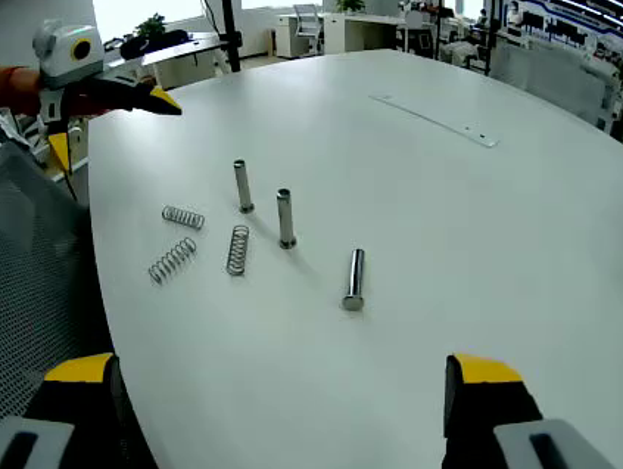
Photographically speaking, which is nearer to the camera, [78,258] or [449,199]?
[78,258]

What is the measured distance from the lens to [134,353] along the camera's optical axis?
0.20 metres

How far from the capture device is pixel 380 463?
0.15m

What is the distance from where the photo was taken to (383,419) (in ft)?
0.58

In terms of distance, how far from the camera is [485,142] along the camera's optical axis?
0.47m

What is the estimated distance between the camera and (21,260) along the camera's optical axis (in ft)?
0.63

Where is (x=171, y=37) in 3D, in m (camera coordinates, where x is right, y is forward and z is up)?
(-1.015, 1.796, 1.455)

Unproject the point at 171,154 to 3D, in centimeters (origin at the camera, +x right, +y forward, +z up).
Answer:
(-22.2, 44.9, 12.7)

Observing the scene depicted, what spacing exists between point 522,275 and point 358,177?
0.744 ft

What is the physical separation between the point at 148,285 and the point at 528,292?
0.36 m

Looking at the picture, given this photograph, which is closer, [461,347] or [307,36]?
[461,347]

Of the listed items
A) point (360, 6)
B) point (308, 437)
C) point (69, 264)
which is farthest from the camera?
point (360, 6)

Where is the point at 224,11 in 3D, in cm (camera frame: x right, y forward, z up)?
(-29.1, 85.5, 78.2)

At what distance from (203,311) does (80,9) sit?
189.42 inches

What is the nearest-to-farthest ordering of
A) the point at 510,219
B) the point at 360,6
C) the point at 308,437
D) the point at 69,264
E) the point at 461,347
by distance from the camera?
the point at 308,437
the point at 461,347
the point at 69,264
the point at 510,219
the point at 360,6

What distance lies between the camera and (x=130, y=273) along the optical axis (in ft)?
0.87

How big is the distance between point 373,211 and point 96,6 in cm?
478.3

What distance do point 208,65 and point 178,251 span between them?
9.133 feet

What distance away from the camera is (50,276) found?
0.22 m

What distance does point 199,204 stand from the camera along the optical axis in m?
0.35

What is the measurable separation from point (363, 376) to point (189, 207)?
0.27 meters

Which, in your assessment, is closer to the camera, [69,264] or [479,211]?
[69,264]

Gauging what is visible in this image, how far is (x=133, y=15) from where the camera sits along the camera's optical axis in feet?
9.77
